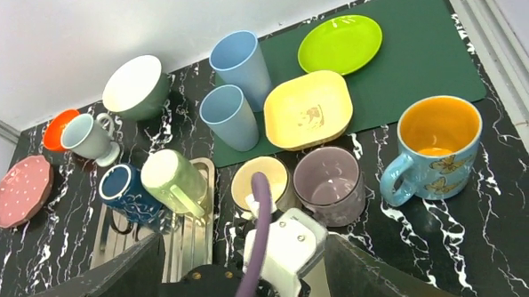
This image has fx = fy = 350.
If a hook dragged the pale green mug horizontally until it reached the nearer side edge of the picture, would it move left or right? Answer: left
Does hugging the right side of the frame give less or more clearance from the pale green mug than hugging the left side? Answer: more
